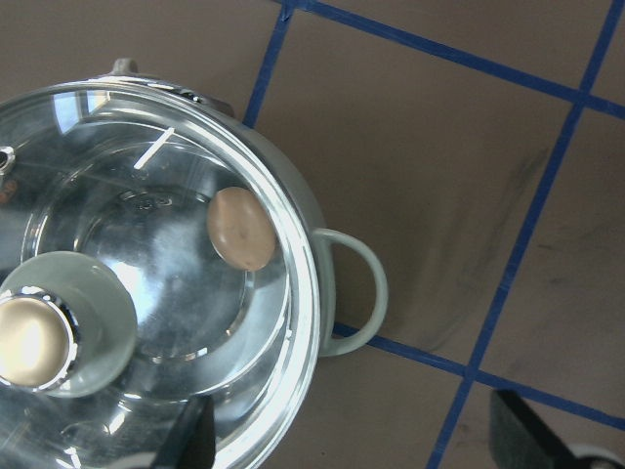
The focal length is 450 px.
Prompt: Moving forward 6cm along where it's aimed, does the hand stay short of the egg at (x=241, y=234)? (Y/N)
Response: Y

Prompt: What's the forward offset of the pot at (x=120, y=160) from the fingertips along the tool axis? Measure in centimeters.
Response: 14.0cm

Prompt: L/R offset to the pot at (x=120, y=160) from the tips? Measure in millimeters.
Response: left 137mm

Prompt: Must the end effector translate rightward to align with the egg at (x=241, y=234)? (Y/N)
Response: N

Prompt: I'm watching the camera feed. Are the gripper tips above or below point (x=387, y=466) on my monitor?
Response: above

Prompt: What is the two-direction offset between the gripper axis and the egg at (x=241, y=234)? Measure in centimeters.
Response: left 6.0cm and up 4.6cm

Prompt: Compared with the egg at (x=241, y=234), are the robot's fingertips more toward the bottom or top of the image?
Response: bottom

